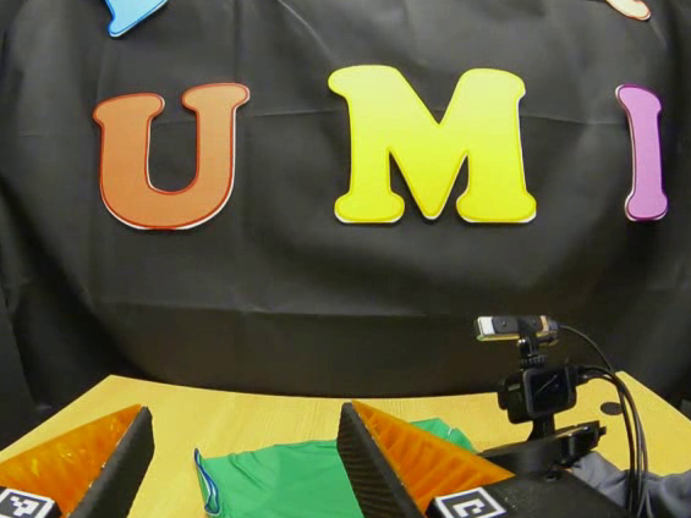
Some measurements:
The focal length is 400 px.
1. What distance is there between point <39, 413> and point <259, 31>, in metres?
1.005 metres
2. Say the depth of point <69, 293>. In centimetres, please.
59.7 centimetres
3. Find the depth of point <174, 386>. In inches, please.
24.0 inches
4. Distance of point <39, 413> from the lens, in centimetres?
58.8 centimetres
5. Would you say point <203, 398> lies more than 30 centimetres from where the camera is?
Yes
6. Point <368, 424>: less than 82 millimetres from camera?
No
